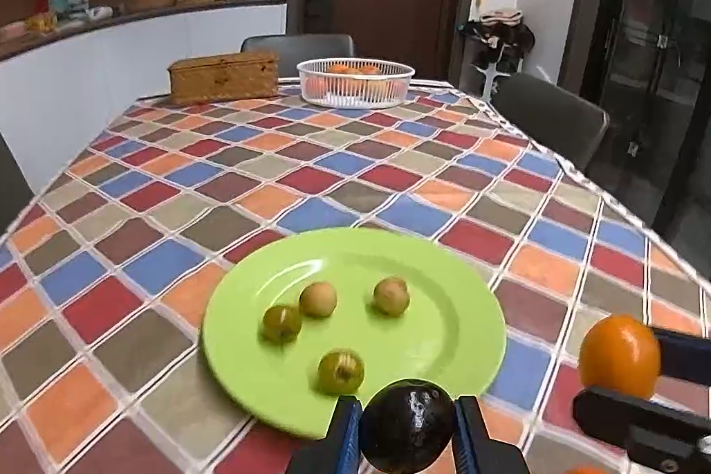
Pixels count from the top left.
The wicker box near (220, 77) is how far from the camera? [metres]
Approximately 0.783 metres.
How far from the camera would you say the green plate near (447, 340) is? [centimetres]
The camera is 31.1 centimetres from the green plate near (447, 340).
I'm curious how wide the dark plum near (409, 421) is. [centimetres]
Close to 2.4 centimetres.
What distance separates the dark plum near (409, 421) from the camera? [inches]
Somewhere near 4.2 inches.
